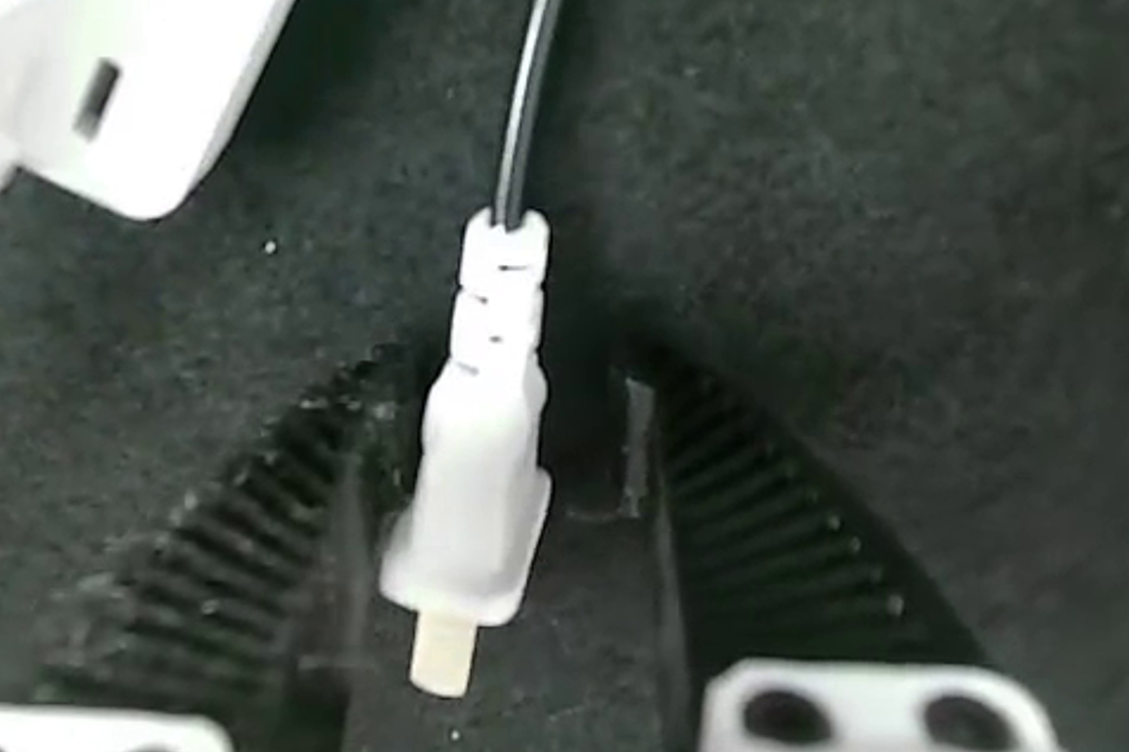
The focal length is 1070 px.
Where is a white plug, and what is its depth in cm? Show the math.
Position in the image: (461, 553)
Edge pixels: (424, 439), (539, 468)
Apparent size = √((539 − 424)² + (468 − 439)²) = 119 px
Real size ≈ 1.2 cm
Distance from the camera = focal length × real size / apparent size = 1070 × 1.2 / 119 = 10.8 cm
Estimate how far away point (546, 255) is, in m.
0.112
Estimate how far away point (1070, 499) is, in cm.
12.6
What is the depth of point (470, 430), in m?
0.107
